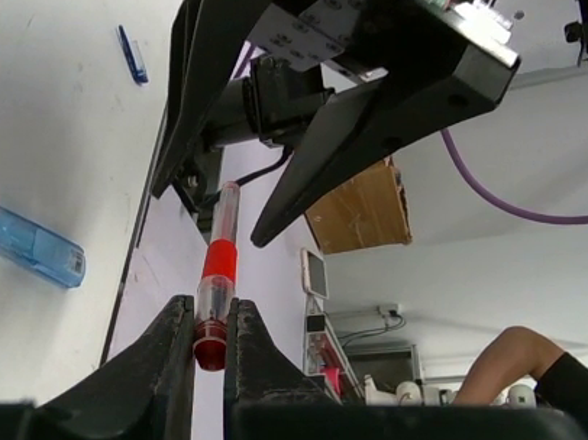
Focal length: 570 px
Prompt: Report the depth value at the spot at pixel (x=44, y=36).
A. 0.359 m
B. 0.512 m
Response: A.

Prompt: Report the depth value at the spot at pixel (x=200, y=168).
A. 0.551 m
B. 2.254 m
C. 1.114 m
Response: A.

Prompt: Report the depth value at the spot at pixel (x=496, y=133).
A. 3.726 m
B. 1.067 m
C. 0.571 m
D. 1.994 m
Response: B.

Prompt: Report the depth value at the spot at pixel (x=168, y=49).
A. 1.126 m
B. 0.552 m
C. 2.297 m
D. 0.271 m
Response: B.

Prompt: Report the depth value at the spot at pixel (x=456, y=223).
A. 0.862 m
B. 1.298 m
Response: B.

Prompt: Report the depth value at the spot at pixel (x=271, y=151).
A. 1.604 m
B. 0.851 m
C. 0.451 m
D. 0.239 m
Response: B.

